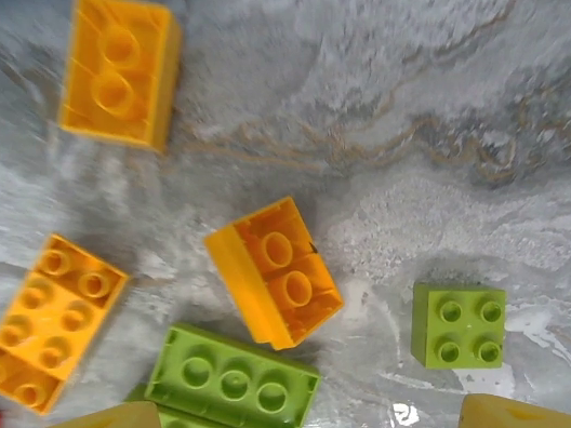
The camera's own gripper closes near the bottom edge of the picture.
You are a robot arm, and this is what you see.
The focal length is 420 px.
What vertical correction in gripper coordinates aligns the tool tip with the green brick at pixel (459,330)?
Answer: Down by 2.4 cm
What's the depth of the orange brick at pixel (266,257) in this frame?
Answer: 14.8 cm
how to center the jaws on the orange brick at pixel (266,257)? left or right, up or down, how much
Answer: Left by 1.4 cm / up by 0.9 cm
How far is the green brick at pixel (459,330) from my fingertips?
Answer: 9.3 cm
